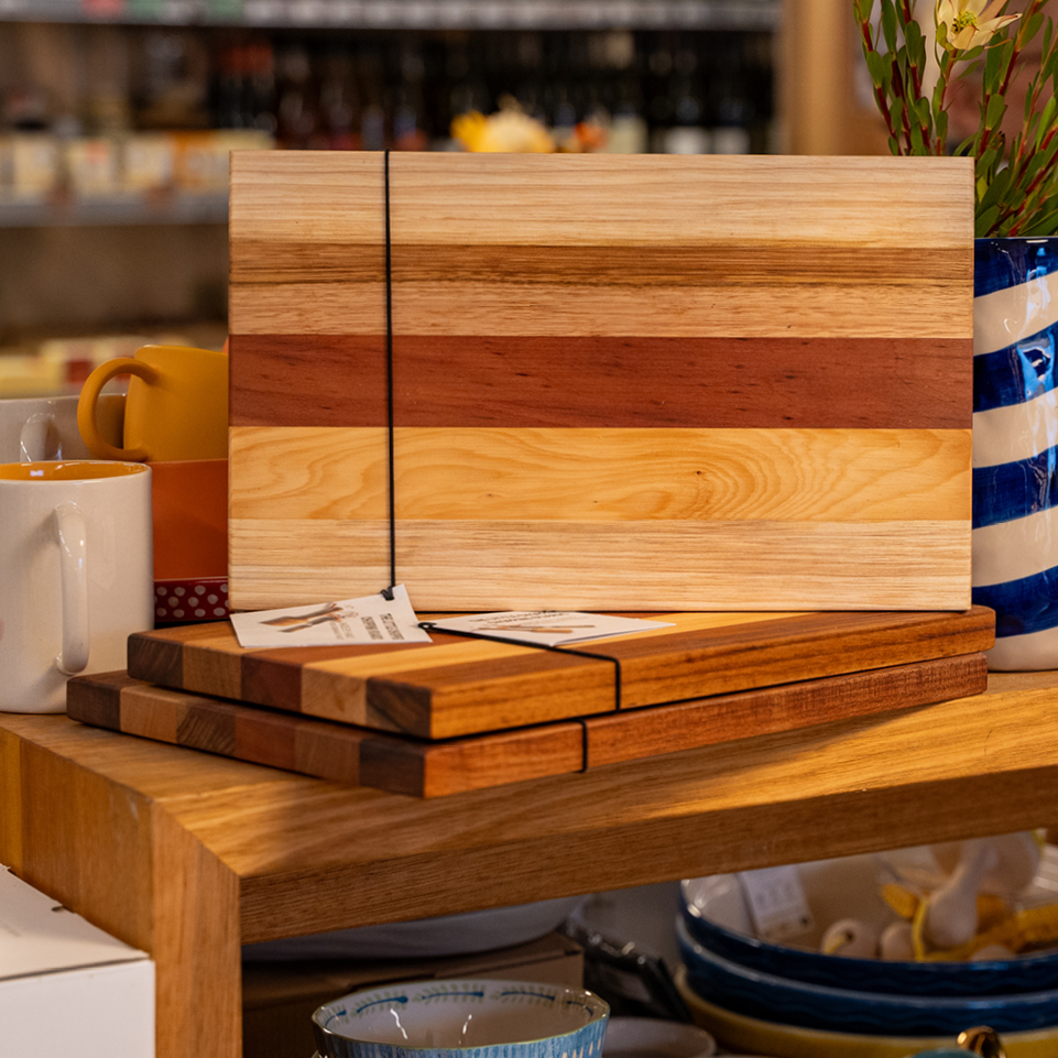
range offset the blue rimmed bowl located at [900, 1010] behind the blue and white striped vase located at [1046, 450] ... 156 millimeters
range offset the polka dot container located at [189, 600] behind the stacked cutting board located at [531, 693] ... 163 millimeters
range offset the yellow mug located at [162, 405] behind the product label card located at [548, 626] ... 142 millimeters
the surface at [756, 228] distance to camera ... 982 millimeters
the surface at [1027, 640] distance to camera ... 1032 millimeters
